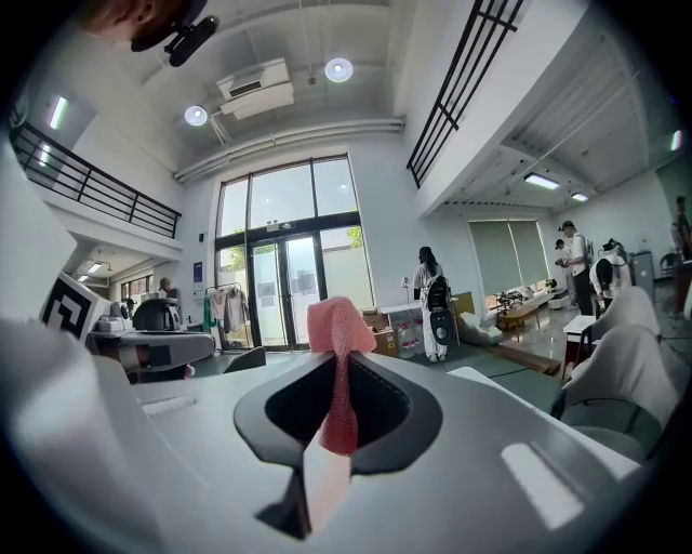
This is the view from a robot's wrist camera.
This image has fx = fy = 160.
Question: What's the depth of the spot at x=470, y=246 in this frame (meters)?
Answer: 2.806 meters

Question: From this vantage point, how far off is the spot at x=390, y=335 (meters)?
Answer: 2.013 meters

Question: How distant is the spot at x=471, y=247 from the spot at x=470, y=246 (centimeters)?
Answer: 3.2 centimeters

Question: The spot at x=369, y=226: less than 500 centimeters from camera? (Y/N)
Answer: Y

